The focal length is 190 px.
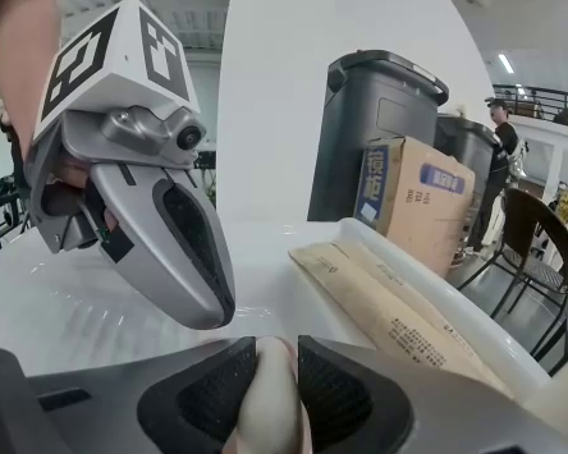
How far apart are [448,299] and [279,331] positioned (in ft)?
0.510

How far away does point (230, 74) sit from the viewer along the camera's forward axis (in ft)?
1.119

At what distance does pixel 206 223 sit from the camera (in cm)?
13.2

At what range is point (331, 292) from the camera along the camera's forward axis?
147 millimetres

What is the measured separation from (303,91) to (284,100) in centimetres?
5.1

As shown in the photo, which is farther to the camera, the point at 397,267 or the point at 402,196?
the point at 402,196

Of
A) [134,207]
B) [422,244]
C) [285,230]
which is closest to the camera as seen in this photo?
[134,207]

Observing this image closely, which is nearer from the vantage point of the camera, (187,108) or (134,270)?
(134,270)

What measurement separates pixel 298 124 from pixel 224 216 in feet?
0.937

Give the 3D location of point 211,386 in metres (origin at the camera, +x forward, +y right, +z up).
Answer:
(0.056, -0.027, -0.060)

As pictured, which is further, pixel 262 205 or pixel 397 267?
pixel 262 205

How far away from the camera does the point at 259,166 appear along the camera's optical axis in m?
0.447

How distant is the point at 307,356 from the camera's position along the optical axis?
0.091 m

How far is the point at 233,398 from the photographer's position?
69mm

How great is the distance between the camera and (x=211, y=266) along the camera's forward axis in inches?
4.51

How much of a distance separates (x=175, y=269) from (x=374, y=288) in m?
0.132

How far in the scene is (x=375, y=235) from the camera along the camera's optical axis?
0.738 ft

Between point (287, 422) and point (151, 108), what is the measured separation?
175mm

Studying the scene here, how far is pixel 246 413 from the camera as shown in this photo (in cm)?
6.7

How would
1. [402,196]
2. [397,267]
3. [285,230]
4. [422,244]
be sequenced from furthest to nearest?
[422,244]
[402,196]
[285,230]
[397,267]

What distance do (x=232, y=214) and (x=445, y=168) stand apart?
75.9cm

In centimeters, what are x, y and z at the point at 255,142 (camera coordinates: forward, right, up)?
(42.0, -6.4, 19.2)

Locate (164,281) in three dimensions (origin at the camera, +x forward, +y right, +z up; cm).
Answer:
(7.7, -5.4, -2.4)
